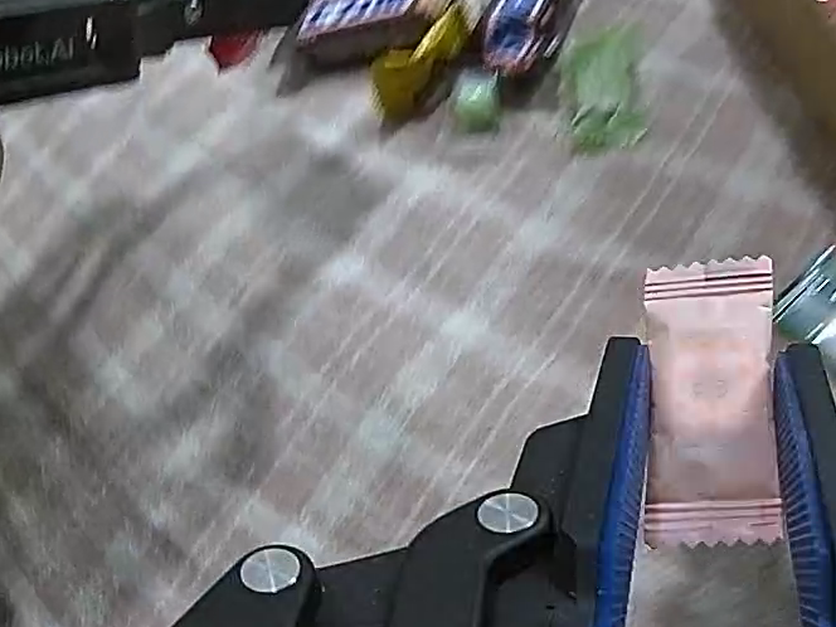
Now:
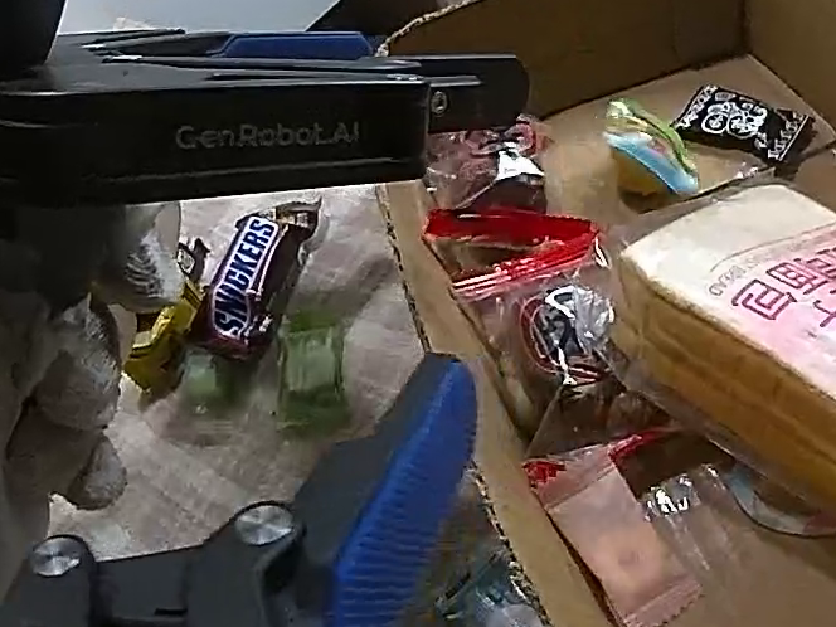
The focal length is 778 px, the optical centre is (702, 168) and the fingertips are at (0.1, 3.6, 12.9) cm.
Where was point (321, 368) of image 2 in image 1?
[619, 88]
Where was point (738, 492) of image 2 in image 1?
out of view
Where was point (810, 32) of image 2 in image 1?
out of view
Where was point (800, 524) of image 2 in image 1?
out of view
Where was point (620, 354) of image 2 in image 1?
out of view
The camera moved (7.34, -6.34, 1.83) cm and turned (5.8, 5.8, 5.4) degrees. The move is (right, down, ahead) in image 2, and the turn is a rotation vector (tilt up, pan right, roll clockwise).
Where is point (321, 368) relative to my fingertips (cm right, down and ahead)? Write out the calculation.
In image 1: (619, 88)
Lens distortion: too large to triangulate
Depth by eye ≈ 23.5 cm
Right of the camera ≈ -12.9 cm
Down from the camera ≈ 6.8 cm
From the fingertips = (right, down, depth) - fingertips = (-12.9, 6.8, 23.5) - (0.1, 3.6, 12.9) = (-13.0, 3.2, 10.6) cm
Between the fingers? no
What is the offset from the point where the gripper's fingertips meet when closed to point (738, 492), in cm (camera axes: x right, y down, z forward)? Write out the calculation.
In image 1: out of view, so can't triangulate
Depth by eye ≈ 19.7 cm
Right of the camera ≈ 1.0 cm
Down from the camera ≈ 8.8 cm
From the fingertips = (right, down, depth) - fingertips = (1.0, 8.8, 19.7) - (0.1, 3.6, 12.9) = (0.9, 5.2, 6.8) cm
Between the fingers? no
